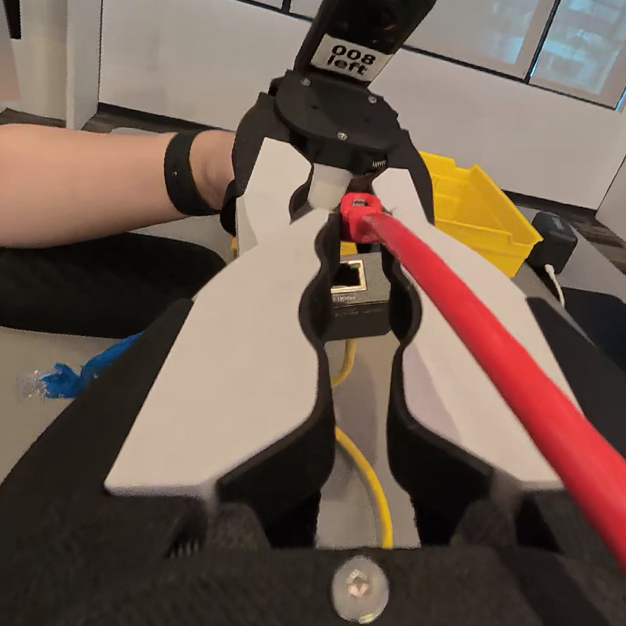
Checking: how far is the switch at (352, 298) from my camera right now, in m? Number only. 0.194
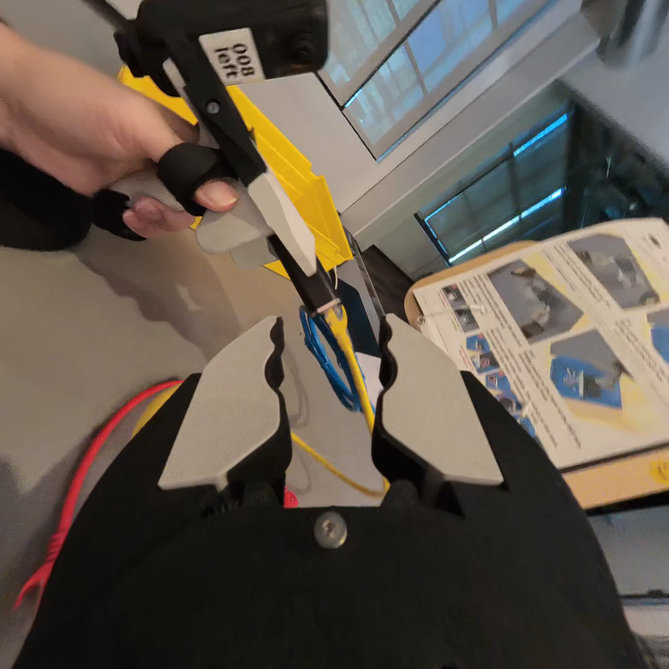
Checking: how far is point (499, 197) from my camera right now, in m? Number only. 4.359
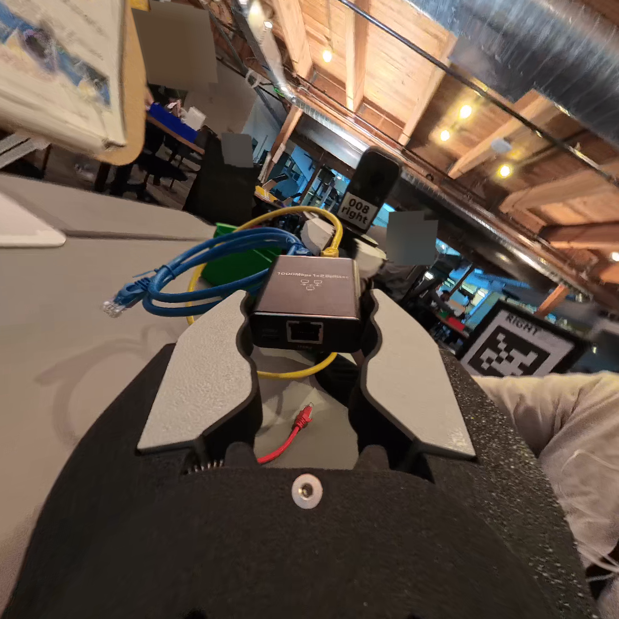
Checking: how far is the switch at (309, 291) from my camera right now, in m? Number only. 0.125
